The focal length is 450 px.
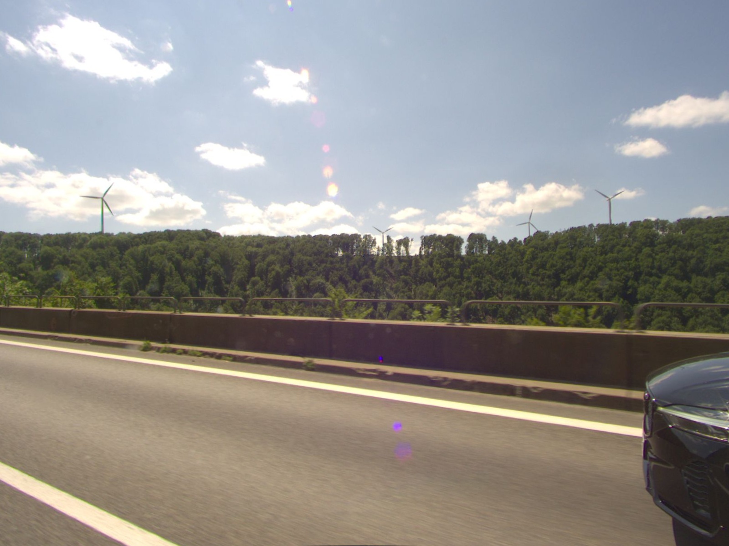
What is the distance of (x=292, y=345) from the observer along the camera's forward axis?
916 cm

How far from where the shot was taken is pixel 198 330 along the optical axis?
10.7 meters

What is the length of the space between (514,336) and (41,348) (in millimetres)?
11226

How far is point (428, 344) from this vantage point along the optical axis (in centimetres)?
760

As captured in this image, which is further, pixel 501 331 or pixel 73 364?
pixel 73 364

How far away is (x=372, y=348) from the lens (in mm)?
8161

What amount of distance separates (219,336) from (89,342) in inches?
177

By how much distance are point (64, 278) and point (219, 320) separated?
23.5m

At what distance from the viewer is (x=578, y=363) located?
641cm

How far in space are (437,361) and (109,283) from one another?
2613cm

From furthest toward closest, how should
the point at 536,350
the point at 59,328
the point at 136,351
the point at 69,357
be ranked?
1. the point at 59,328
2. the point at 136,351
3. the point at 69,357
4. the point at 536,350

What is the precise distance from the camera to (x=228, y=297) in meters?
10.6

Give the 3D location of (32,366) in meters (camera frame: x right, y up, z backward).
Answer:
(-6.44, -1.75, -8.54)

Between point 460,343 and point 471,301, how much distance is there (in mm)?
693

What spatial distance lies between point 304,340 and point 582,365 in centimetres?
505

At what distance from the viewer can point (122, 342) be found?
1127cm

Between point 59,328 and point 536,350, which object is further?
point 59,328

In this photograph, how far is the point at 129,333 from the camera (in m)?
12.2

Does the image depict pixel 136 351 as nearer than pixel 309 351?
No

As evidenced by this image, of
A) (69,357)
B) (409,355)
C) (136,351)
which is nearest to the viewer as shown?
(409,355)

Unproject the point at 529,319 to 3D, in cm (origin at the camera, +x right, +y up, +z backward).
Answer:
(487, -131, -1327)

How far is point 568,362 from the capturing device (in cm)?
647

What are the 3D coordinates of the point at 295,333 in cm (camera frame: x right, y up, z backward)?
(-141, -119, -913)
